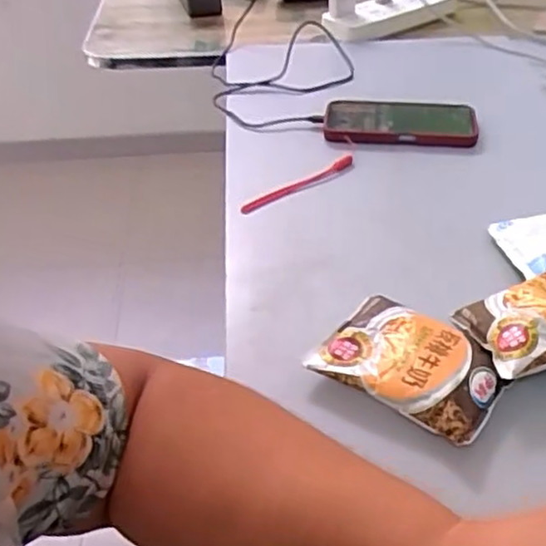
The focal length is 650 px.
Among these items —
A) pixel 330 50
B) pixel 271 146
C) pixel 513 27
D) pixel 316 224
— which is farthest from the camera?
pixel 513 27

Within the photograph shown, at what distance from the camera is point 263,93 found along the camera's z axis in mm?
846

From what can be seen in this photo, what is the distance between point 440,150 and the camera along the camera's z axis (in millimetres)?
698

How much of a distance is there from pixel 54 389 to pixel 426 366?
0.227 m

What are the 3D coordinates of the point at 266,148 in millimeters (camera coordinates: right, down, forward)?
(-5, -133, 723)

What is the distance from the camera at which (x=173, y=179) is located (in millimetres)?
2102

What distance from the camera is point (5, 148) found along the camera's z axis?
84.43 inches

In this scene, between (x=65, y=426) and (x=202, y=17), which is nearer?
(x=65, y=426)

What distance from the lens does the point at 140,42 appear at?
1013 millimetres

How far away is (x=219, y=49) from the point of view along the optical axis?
0.994 meters

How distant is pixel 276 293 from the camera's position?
1.742ft

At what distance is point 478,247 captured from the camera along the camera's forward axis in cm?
57.1

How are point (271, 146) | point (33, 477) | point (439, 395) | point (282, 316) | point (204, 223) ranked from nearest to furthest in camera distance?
point (33, 477) < point (439, 395) < point (282, 316) < point (271, 146) < point (204, 223)

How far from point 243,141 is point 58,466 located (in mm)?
494

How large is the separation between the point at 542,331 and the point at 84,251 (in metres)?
1.806

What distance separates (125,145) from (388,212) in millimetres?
1681

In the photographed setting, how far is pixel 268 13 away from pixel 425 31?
0.285 meters

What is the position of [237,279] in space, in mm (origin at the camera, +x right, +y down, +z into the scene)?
(-29, 6, 552)

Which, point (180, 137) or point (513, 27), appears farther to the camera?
point (180, 137)

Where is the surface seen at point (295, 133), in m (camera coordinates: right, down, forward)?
(0.027, -0.154, 0.744)

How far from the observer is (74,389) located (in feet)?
1.053

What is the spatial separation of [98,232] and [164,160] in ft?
0.995
